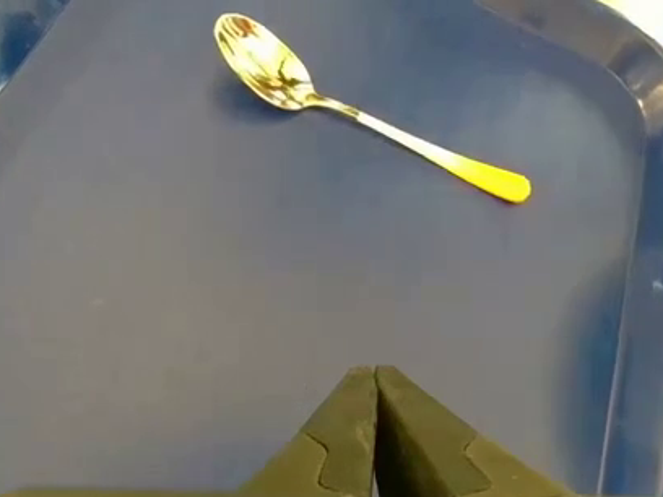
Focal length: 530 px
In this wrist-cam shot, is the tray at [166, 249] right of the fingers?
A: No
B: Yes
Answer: A: No
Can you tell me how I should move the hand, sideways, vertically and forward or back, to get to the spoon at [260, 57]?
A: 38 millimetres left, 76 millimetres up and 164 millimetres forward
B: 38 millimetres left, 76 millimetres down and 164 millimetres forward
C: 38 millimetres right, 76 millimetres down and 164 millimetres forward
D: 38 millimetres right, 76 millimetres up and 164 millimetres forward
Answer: A: 38 millimetres left, 76 millimetres up and 164 millimetres forward
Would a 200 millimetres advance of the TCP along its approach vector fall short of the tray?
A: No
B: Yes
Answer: A: No
